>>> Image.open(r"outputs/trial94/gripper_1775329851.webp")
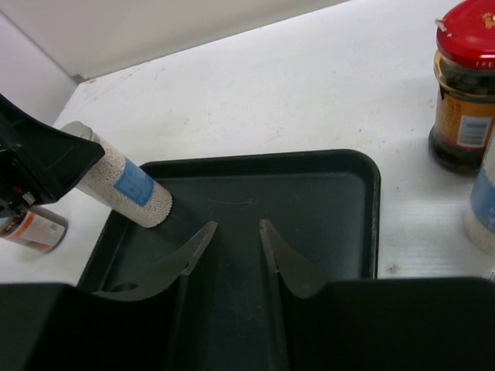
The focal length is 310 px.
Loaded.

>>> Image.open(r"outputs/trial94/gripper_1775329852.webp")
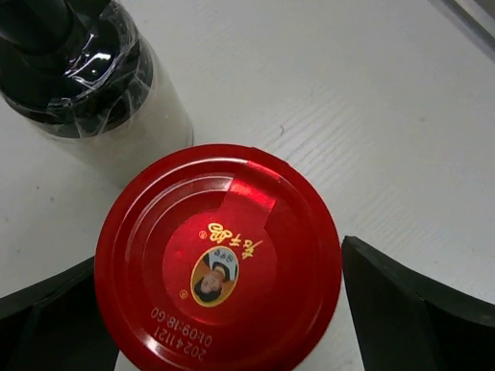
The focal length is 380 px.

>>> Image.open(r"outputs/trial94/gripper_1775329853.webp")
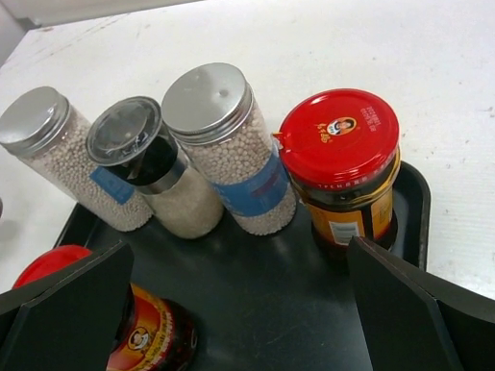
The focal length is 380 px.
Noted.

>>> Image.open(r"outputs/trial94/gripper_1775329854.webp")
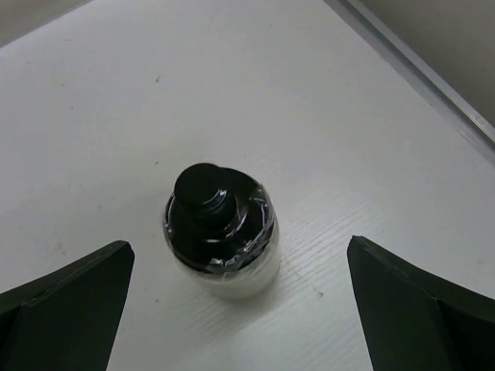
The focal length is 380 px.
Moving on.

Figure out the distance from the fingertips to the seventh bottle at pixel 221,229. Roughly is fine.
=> 3 cm
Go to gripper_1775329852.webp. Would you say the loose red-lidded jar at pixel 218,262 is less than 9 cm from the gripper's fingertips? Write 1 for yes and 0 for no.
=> 1
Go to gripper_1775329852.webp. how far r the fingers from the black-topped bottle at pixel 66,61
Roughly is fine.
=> 9 cm
